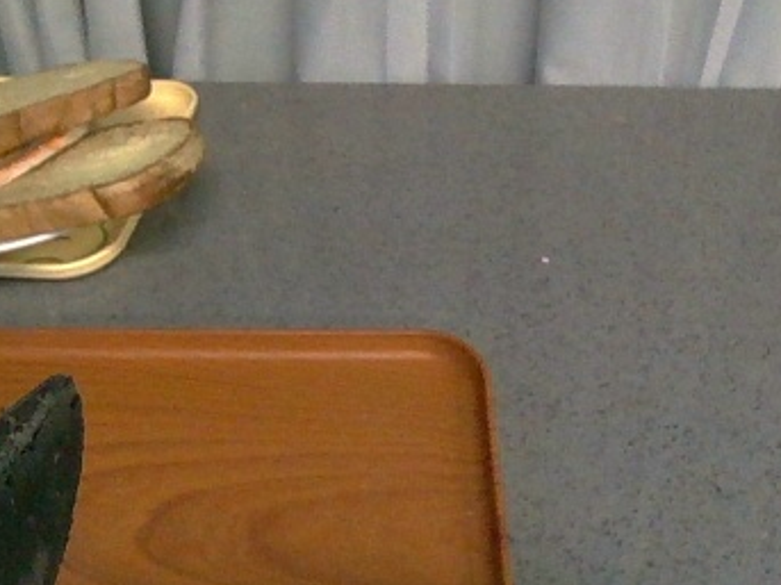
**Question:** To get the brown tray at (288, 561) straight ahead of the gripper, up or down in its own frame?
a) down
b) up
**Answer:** a) down

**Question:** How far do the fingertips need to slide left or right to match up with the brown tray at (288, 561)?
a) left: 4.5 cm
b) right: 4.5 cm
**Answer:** a) left: 4.5 cm

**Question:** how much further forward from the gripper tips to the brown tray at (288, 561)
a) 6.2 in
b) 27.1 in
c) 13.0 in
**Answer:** a) 6.2 in

